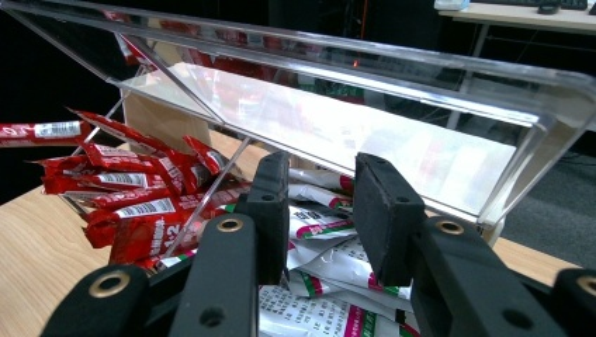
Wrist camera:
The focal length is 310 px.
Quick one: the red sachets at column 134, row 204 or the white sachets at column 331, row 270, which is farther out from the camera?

The red sachets

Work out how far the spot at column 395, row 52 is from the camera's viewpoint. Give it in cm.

About 7.2 cm

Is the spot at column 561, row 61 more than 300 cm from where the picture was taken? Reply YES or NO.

NO

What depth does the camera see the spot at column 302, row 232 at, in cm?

About 14.0 cm

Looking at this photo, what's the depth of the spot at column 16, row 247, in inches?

About 16.9 in

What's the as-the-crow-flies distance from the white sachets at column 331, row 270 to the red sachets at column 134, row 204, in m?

About 0.117 m

